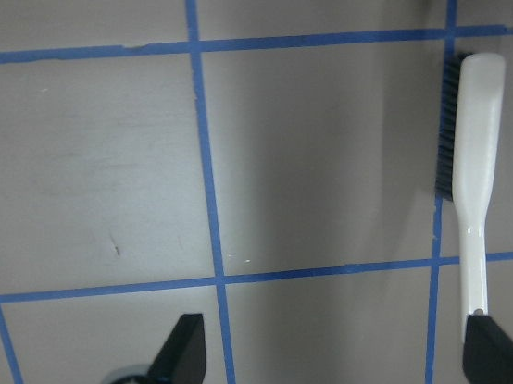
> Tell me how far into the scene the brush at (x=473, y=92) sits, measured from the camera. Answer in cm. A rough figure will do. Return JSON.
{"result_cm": 37}
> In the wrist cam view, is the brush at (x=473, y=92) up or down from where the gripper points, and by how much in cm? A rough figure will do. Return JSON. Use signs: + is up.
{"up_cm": 10}
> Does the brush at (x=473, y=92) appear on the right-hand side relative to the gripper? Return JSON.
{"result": true}
